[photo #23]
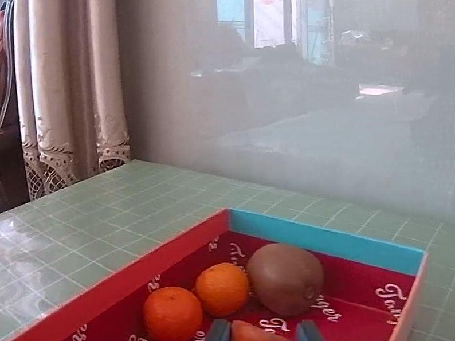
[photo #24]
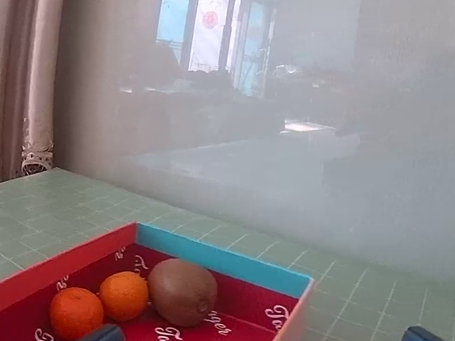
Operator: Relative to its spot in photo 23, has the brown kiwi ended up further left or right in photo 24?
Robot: left
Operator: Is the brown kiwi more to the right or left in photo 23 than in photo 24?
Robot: right
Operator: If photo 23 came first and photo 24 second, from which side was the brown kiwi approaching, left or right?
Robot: right
